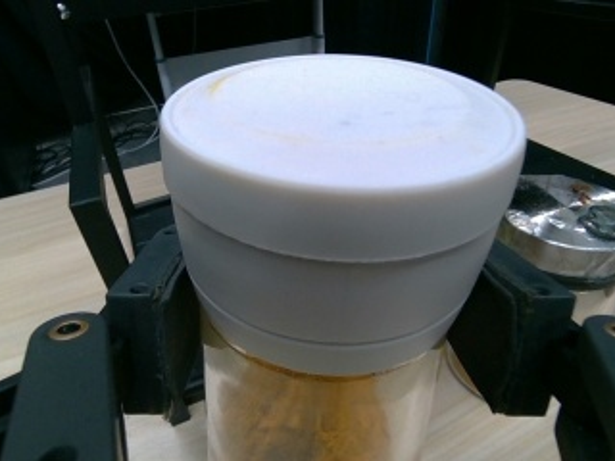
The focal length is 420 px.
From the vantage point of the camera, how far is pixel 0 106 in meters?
1.502

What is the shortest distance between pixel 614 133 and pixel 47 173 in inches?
77.14

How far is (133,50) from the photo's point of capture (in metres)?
1.899

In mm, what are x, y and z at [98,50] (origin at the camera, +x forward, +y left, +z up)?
(1888, 981, 846)

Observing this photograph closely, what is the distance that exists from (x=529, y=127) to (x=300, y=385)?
0.521 metres

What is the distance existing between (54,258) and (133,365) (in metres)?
0.307

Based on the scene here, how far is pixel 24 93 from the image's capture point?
181.4 cm

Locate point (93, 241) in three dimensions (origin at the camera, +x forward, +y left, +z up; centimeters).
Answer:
(12.9, 6.9, -0.3)

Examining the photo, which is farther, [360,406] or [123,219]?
[123,219]

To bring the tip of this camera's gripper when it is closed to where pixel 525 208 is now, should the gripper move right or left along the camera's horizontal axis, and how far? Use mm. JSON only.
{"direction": "right", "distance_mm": 79}

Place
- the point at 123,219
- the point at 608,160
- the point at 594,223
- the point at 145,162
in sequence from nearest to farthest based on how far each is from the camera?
1. the point at 594,223
2. the point at 123,219
3. the point at 608,160
4. the point at 145,162

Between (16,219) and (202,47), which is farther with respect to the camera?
(202,47)

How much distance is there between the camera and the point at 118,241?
5.22 inches

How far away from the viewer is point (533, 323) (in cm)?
7.0

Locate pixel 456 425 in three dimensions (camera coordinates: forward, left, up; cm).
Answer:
(20.5, -7.2, -9.5)

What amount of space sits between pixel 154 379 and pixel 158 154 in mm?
1936

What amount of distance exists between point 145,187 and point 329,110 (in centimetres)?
39.5

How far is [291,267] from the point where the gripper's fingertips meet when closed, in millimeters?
58

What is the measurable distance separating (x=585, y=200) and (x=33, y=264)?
14.18 inches

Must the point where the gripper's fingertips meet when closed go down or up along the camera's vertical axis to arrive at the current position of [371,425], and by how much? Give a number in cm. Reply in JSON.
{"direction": "down", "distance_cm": 2.9}

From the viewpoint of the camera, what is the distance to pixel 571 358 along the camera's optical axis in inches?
2.69

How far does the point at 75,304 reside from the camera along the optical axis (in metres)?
0.277

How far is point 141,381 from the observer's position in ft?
0.228

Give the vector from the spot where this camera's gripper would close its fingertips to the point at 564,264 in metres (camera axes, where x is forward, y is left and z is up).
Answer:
(0.037, -0.085, -0.005)

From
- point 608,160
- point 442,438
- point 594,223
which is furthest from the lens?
point 608,160

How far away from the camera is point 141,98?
2.098 meters

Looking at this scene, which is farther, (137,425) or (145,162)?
(145,162)
